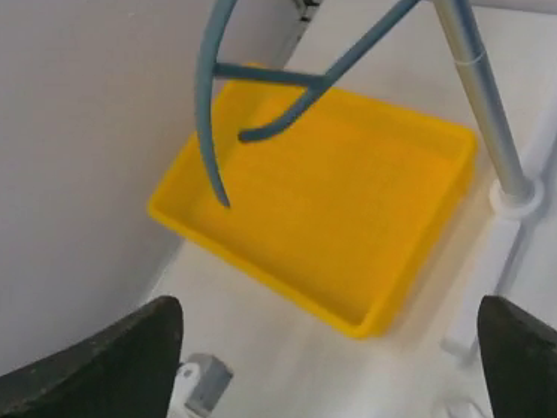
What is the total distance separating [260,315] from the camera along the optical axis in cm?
70.4

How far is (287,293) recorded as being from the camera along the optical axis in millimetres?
628

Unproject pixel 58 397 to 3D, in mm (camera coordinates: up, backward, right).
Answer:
(-27, -85, -31)

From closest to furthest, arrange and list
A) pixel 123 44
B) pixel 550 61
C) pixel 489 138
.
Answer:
pixel 489 138, pixel 550 61, pixel 123 44

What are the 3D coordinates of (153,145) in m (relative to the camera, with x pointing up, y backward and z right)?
(0.086, -0.827, -0.169)

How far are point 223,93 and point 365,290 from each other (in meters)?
0.343

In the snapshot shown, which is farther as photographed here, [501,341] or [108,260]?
[108,260]

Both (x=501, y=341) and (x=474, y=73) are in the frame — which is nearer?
(x=501, y=341)

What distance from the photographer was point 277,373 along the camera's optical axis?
66.0 cm

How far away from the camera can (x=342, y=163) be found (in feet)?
2.405

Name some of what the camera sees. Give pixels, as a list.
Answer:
- hanger (205, 84)

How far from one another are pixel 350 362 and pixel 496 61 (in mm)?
393

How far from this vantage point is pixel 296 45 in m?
0.908

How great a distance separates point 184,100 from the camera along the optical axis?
842 mm

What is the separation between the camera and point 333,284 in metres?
0.668

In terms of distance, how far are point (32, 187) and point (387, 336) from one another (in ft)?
1.476

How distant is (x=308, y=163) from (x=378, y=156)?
98 millimetres

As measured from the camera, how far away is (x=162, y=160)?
33.20 inches
